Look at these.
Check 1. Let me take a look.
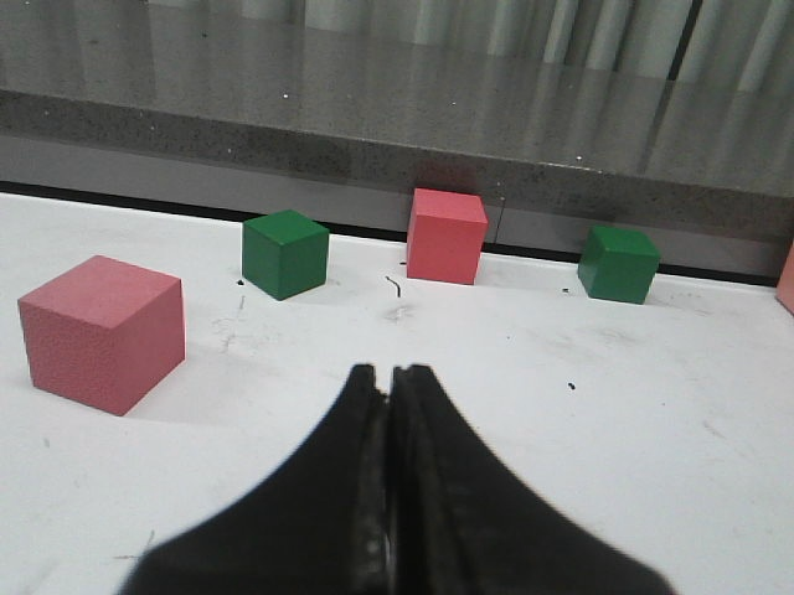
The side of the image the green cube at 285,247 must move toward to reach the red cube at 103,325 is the left.
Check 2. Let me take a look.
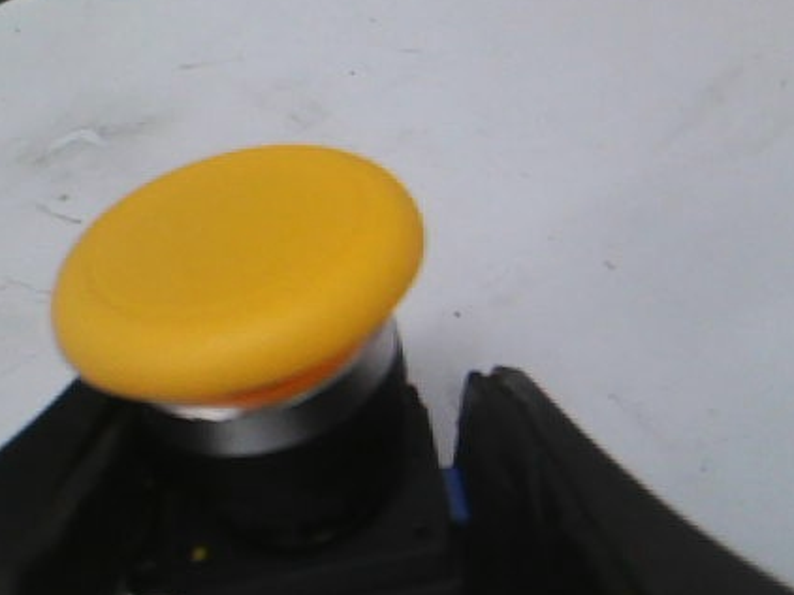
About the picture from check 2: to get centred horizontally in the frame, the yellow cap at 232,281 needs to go right.
